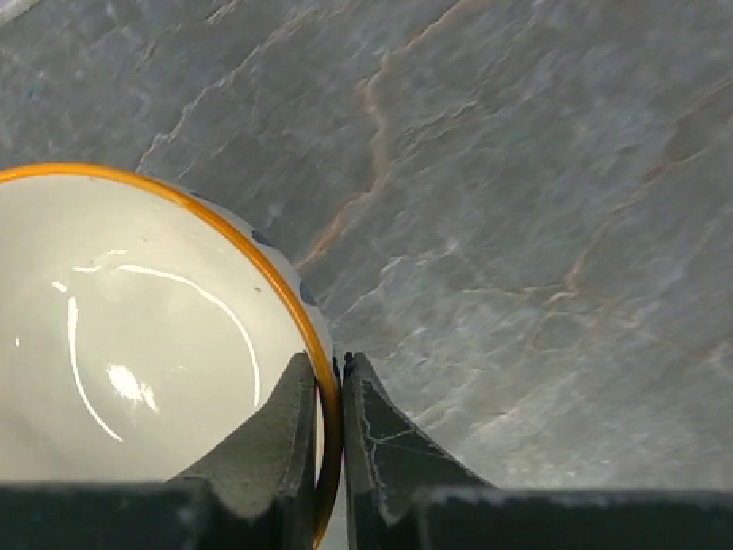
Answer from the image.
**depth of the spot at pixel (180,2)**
27.8 centimetres

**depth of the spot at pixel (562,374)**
26.8 centimetres

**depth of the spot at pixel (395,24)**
27.3 centimetres

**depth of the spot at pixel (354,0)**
27.4 centimetres

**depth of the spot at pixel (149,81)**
27.8 centimetres

